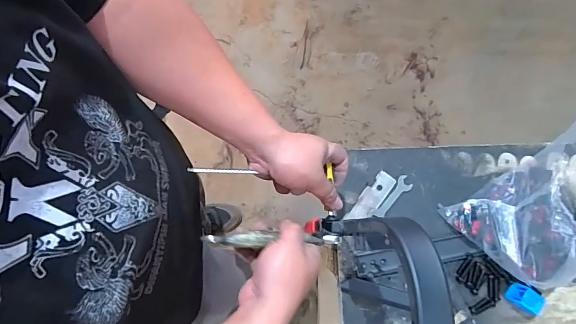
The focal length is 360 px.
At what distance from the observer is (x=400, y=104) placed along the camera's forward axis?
145.7 cm

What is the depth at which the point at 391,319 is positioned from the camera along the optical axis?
0.58 metres

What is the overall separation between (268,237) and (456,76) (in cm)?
140.2

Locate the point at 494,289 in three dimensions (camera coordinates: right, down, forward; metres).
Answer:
(0.332, 0.205, 0.585)

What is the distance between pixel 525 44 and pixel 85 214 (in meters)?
1.88

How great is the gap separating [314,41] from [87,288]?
1.39 meters

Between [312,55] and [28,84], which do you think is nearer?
[28,84]

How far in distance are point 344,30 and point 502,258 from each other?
1188mm

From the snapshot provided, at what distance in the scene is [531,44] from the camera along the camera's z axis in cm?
160.6

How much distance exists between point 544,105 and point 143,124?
1.79m

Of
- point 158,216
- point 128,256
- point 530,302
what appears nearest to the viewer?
point 128,256

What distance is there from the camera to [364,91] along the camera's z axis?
1.46 m

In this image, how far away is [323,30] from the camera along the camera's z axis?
151.0 cm

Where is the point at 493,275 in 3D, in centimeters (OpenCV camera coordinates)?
(33.2, 18.3, 58.9)

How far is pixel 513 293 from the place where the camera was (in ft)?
1.90

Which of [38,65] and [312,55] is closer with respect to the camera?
[38,65]

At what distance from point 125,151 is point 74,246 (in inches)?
3.43

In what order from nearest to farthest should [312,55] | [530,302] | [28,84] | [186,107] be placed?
1. [28,84]
2. [186,107]
3. [530,302]
4. [312,55]

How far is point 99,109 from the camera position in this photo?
30.3 centimetres

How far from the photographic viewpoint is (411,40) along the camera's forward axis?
1.51m

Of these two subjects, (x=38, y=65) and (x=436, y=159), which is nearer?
(x=38, y=65)

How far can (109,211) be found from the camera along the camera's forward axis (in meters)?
0.29

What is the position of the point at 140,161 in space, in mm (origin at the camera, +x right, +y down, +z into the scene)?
(-132, -1, 326)
